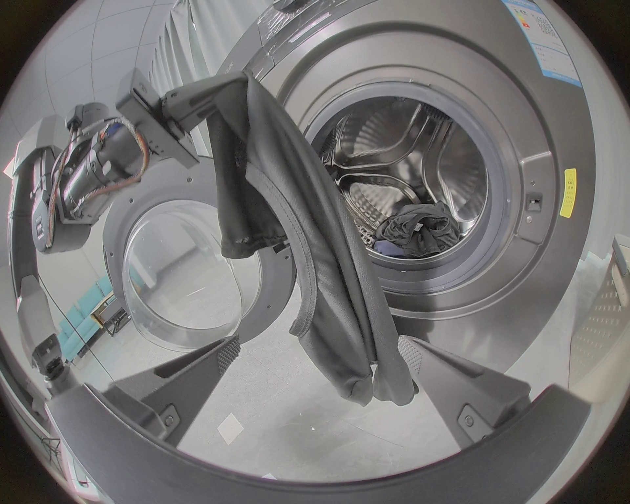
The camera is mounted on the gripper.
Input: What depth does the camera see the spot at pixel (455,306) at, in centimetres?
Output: 23.4
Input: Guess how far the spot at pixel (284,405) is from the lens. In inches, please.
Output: 16.6
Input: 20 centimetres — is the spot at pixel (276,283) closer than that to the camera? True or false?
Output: False.
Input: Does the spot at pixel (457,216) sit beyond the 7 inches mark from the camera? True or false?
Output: True.
